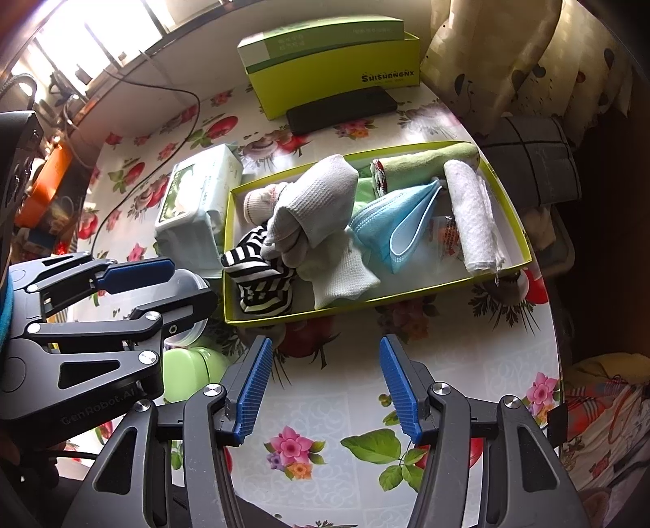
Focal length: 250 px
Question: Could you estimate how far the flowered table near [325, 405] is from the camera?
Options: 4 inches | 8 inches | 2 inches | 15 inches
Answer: 8 inches

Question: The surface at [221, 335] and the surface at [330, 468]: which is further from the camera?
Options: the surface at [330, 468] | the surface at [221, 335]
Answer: the surface at [221, 335]

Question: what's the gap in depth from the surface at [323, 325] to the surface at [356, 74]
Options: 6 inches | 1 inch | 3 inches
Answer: 3 inches

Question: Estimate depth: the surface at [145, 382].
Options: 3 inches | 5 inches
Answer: 3 inches

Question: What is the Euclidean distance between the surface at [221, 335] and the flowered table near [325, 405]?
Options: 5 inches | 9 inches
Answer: 5 inches

